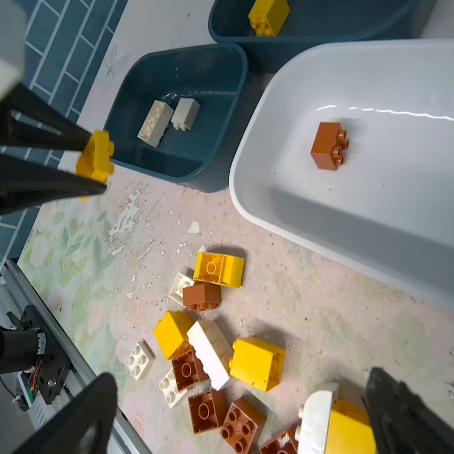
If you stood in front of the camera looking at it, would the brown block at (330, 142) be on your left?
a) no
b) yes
b)
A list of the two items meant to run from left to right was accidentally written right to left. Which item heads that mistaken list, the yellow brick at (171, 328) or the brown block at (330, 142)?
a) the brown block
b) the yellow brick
a)
